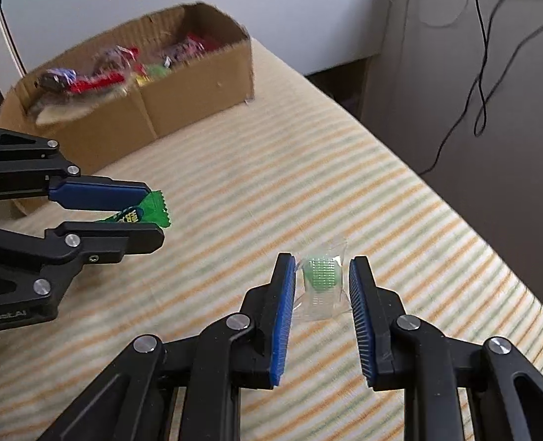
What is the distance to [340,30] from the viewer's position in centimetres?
46.1

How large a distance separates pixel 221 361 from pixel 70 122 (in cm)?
20.2

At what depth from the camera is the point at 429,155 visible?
0.552m

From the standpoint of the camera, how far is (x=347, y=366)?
0.487ft

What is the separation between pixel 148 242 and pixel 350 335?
11.7 cm

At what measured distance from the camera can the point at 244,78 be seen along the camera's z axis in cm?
24.4

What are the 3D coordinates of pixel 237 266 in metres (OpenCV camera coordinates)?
(-0.021, 0.028, 0.185)

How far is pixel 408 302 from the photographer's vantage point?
163 millimetres

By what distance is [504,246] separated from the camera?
46.3 centimetres

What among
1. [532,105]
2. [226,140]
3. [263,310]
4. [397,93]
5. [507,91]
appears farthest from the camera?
[397,93]

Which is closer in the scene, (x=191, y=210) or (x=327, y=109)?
(x=191, y=210)

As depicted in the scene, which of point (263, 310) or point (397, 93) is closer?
point (263, 310)

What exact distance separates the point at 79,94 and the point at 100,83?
4.2cm

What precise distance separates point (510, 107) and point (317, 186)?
38.0 cm

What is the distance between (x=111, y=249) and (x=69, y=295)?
9.9 cm

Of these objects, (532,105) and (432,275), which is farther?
(532,105)

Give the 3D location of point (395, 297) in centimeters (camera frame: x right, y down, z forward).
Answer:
(4.0, 2.6, 9.2)

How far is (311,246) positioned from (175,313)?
0.093 metres

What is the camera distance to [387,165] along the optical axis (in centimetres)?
21.6

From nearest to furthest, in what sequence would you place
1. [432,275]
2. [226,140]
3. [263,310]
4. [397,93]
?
[263,310] < [432,275] < [226,140] < [397,93]

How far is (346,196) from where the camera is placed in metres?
0.204

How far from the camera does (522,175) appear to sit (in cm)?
36.6

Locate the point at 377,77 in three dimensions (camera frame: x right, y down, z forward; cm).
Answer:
(22.6, -31.0, 58.2)
